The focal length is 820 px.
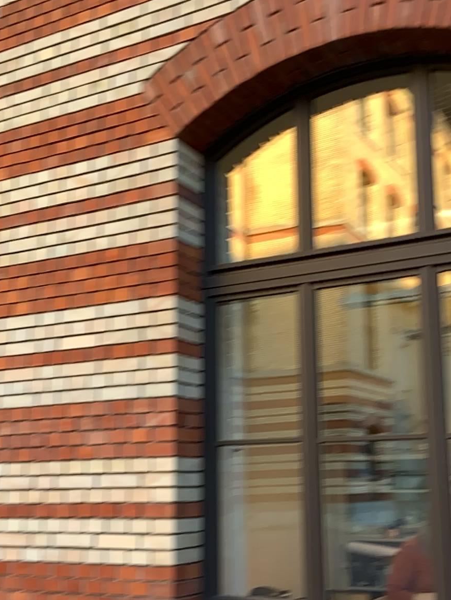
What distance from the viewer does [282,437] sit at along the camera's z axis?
14.1 ft

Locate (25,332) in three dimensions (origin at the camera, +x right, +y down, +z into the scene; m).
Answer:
(-1.06, 0.18, 4.37)

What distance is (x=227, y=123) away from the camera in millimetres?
4180

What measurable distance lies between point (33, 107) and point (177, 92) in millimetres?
961

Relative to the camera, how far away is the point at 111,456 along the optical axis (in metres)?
3.95

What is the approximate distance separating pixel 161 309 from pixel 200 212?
0.52m

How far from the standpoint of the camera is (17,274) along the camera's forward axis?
14.7 feet

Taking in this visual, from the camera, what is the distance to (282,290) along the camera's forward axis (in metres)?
4.03

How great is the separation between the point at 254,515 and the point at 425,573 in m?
0.91

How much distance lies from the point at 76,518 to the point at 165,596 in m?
0.62

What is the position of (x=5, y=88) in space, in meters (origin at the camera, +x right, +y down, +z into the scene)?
(-1.25, -1.21, 4.79)

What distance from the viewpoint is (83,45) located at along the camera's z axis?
457cm

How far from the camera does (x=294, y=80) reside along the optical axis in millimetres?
4002

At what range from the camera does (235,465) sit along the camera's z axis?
433 centimetres

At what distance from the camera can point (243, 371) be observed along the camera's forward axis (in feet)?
14.6

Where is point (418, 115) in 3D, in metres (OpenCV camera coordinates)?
(0.87, -0.84, 3.76)
